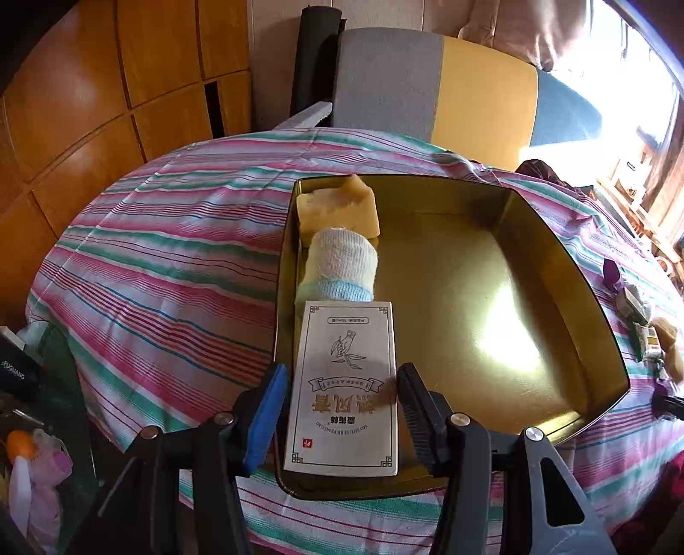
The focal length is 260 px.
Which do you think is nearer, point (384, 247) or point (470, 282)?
point (470, 282)

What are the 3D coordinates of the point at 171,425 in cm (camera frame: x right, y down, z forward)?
(-12.5, 9.4, 14.9)

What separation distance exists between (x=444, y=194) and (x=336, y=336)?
23.6 cm

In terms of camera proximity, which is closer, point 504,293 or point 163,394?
point 163,394

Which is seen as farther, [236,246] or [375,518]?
[236,246]

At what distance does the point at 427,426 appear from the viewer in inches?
2.92

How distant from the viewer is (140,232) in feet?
0.952

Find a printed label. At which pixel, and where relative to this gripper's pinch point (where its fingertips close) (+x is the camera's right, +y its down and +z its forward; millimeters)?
(346, 384), offset (3, 6, -9)

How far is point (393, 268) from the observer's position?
24.3 cm

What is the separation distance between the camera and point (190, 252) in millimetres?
263

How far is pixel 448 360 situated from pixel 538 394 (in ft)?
0.305

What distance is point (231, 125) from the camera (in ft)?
2.935

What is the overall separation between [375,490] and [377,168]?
0.405 metres

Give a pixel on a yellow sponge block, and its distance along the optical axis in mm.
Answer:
(338, 209), 228 mm

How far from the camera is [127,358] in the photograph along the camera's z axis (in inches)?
6.99

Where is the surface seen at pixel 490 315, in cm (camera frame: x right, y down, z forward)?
(13.7, 1.5, 21.2)

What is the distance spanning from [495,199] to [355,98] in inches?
30.65

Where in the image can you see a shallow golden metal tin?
(569, 299)

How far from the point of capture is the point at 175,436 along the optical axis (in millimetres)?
67

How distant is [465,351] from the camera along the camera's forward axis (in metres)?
0.192
